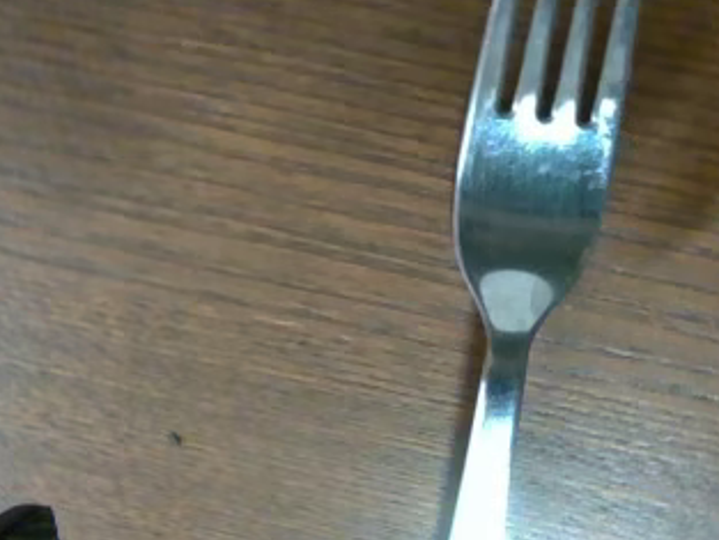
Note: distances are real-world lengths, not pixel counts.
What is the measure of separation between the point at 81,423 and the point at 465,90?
10.0 cm

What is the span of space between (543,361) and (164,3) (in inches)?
3.70

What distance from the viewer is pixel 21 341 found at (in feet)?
0.500

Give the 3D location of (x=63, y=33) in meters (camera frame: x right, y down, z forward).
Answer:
(-0.053, -0.043, 0.139)

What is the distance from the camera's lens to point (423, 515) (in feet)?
0.478

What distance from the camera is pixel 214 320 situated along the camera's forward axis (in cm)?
14.5

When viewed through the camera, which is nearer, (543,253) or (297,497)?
(543,253)

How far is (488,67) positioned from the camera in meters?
0.124

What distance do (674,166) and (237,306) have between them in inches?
3.28

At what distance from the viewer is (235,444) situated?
149 mm

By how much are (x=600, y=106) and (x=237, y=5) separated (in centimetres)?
6.5

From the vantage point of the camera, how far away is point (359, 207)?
0.446ft

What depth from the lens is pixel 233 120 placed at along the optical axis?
13.7 cm

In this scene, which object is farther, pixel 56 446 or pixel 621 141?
pixel 56 446

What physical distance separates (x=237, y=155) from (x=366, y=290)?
0.112ft

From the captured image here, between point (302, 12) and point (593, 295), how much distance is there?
72mm

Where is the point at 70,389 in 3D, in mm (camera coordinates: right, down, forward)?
(-57, 24, 153)

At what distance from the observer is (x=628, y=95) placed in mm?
124

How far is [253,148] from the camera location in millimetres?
137

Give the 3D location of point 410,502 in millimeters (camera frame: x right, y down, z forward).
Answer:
(10, 45, 146)

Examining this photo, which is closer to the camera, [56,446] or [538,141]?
[538,141]
